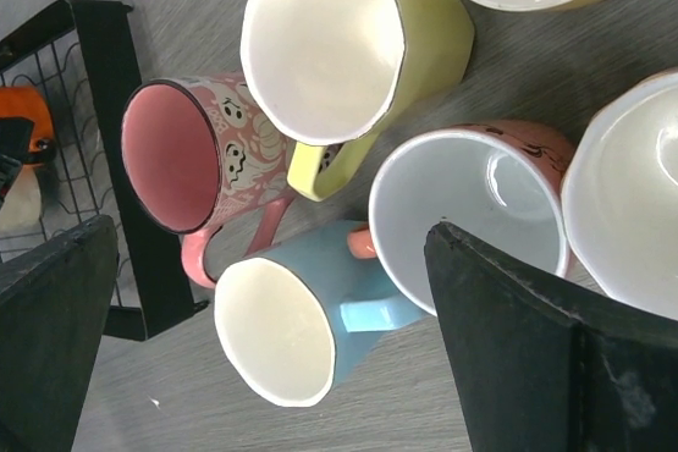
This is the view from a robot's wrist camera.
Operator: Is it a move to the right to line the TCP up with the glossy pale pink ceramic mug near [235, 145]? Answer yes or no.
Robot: No
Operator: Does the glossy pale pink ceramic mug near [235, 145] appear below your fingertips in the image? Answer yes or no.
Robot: No.
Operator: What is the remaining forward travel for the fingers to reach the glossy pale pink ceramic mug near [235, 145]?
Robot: 101 mm more.
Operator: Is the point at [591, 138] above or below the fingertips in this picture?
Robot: The point at [591, 138] appears above the fingertips in the picture.
